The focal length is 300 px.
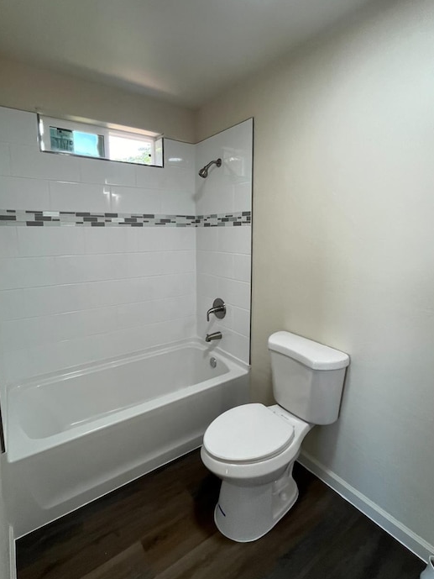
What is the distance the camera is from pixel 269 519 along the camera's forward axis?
57.3 inches

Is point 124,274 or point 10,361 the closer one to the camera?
point 10,361

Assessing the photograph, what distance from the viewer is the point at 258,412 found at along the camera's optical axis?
160 cm

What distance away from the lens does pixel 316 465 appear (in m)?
1.76

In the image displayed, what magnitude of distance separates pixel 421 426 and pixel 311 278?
0.78 metres

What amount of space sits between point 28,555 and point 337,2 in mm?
2722

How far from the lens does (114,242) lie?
2089mm

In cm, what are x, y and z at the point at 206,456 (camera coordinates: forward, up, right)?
(135, -73, -5)

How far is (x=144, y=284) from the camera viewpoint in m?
2.28

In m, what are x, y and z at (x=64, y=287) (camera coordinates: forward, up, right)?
(1.94, 0.02, -1.01)

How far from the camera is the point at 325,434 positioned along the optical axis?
5.55ft

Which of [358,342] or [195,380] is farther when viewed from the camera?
[195,380]

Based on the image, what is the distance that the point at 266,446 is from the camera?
1.34 metres

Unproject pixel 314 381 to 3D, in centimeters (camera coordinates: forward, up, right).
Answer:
(149, -45, 48)

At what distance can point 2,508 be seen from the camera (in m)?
1.14

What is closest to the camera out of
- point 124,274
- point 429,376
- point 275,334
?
point 429,376

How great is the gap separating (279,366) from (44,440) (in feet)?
4.00

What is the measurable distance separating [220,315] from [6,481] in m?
1.50

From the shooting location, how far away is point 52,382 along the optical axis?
192 cm

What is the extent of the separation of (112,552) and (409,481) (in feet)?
4.35

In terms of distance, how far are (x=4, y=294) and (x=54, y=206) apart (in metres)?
0.61

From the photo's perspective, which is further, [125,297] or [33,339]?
[125,297]

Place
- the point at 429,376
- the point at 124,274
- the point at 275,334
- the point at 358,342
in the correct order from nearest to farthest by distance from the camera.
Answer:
the point at 429,376 < the point at 358,342 < the point at 275,334 < the point at 124,274
